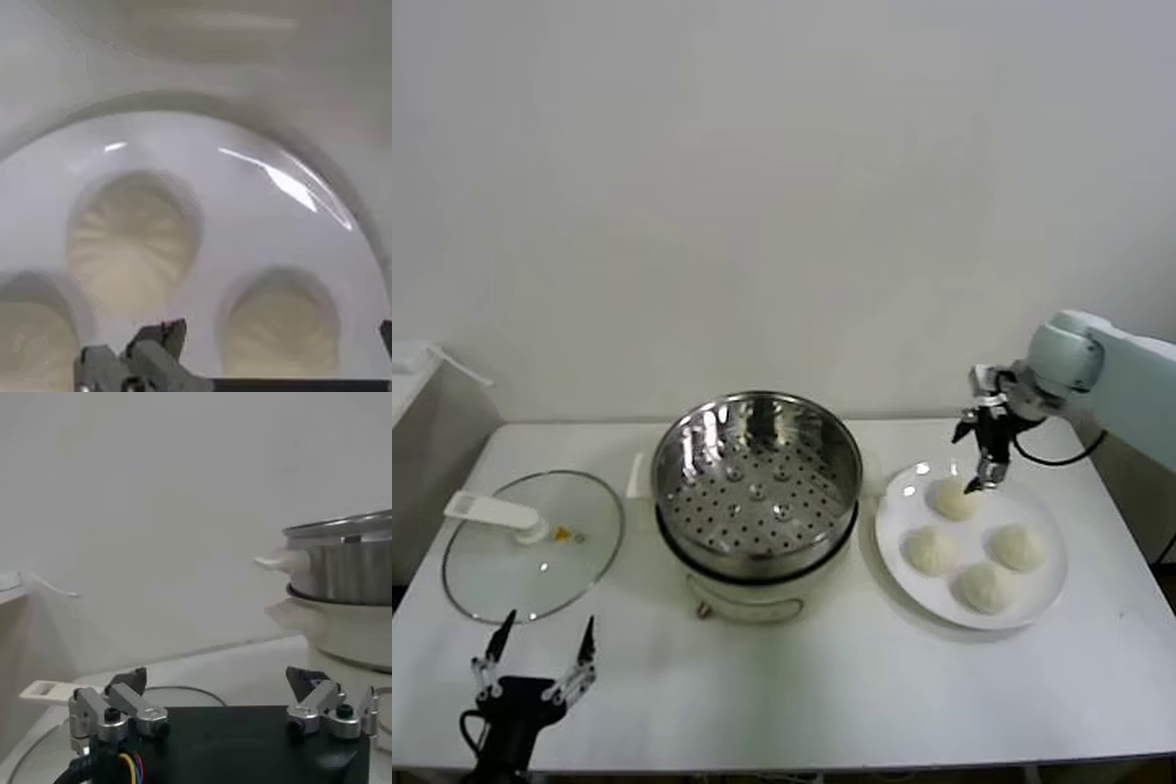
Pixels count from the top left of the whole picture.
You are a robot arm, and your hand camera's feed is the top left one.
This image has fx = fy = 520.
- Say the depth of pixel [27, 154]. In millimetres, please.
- 342 mm
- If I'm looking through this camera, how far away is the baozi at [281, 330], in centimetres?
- 35.2 cm
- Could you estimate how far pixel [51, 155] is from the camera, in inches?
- 13.6 in
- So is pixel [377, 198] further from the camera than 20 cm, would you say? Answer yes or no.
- Yes
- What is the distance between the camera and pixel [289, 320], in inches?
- 13.9 in
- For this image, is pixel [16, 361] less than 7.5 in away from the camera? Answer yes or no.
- No
